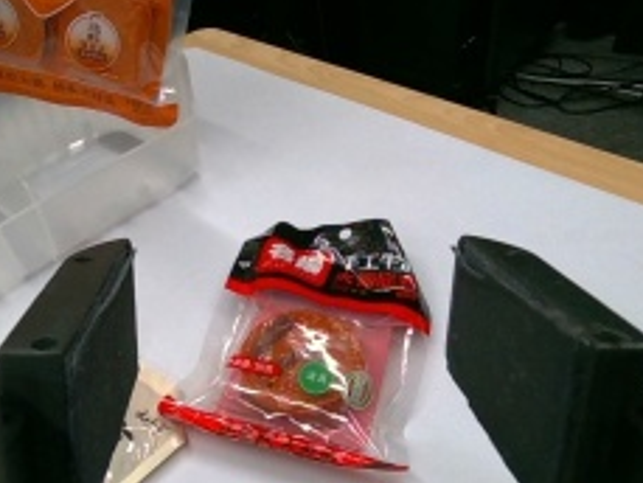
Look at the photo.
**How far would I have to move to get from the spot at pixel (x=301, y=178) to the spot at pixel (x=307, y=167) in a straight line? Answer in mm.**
14

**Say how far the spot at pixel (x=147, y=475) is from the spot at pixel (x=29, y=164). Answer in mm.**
308

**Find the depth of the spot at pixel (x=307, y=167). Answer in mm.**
461

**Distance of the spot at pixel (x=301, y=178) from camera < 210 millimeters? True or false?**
False.

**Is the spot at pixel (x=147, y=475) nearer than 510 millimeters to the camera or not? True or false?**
True.

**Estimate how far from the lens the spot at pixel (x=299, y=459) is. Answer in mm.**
278

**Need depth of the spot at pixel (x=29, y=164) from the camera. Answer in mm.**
470

